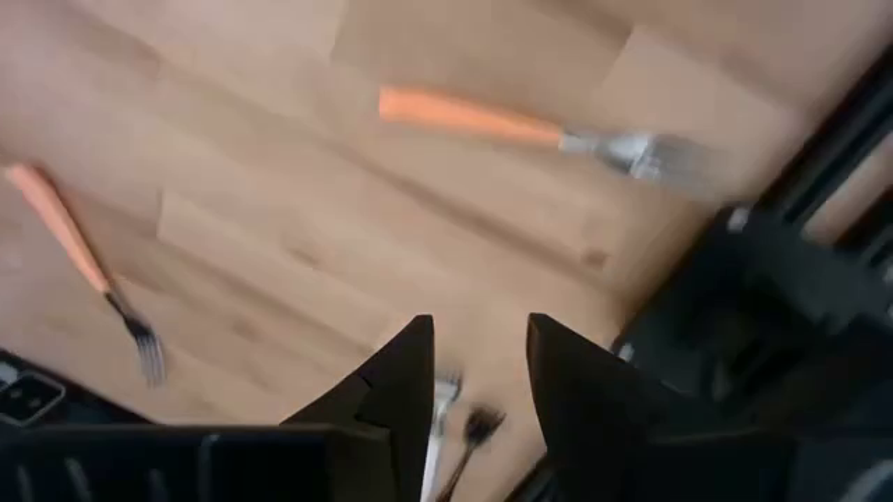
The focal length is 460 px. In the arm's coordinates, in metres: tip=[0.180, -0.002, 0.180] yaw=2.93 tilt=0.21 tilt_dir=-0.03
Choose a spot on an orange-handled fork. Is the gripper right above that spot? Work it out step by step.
Orange-handled fork: pixel (23, 175)
Going straight down, the gripper lands at: (524, 167)
Gap right in the picture: about -0.370 m
Gap up in the picture: about -0.018 m
Picture right, in the arm's axes = (cos(yaw), sin(yaw)) = (cos(2.93), sin(2.93)) = (-0.978, 0.210)
Picture up, in the arm's axes = (-sin(yaw), cos(yaw)) = (-0.210, -0.978)
Move = gap right * picture right + gap up * picture up = -0.370 * (-0.978, 0.210) + (-0.018) * (-0.210, -0.978) = (0.366, -0.060) m
Target = tip + move = (0.180, -0.002) + (0.366, -0.060) = (0.546, -0.062) m
Distance to move = sqrt(0.366^2 + (-0.060)^2) = 0.371 m
Lined up (within 0.02 m)? 0.371 >= 0.02, so no
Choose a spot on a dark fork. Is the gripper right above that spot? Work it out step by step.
Dark fork: pixel (484, 417)
Going straight down, the gripper lands at: (524, 167)
Gap right in the picture: about -0.017 m
Gap up in the picture: about -0.202 m
Picture right, in the arm's axes = (cos(yaw), sin(yaw)) = (cos(2.93), sin(2.93)) = (-0.978, 0.210)
Picture up, in the arm's axes = (-sin(yaw), cos(yaw)) = (-0.210, -0.978)
Move = gap right * picture right + gap up * picture up = -0.017 * (-0.978, 0.210) + (-0.202) * (-0.210, -0.978) = (0.059, 0.194) m
Target = tip + move = (0.180, -0.002) + (0.059, 0.194) = (0.239, 0.192) m
Distance to move = sqrt(0.059^2 + 0.194^2) = 0.203 m
Lined up (within 0.02 m)? 0.203 >= 0.02, so no
